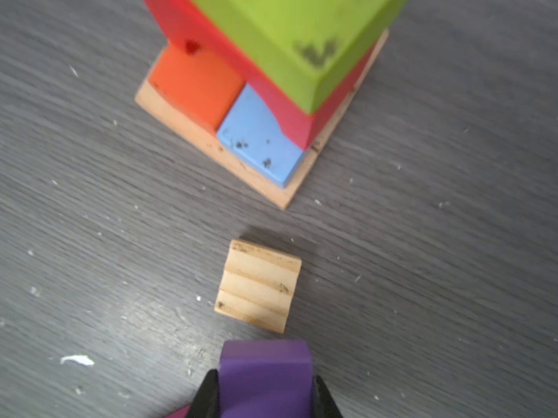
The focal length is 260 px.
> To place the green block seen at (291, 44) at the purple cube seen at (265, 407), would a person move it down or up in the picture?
down
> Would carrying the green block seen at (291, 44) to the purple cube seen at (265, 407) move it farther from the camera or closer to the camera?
farther
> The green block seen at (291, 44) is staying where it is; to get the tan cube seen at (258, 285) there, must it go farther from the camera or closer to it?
closer
